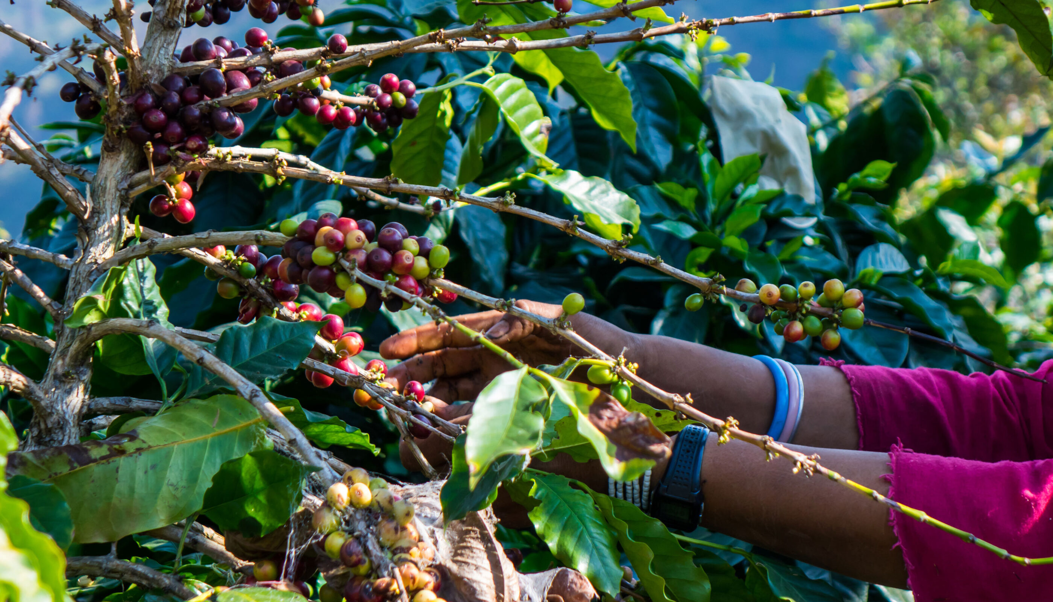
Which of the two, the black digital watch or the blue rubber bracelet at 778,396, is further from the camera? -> the blue rubber bracelet
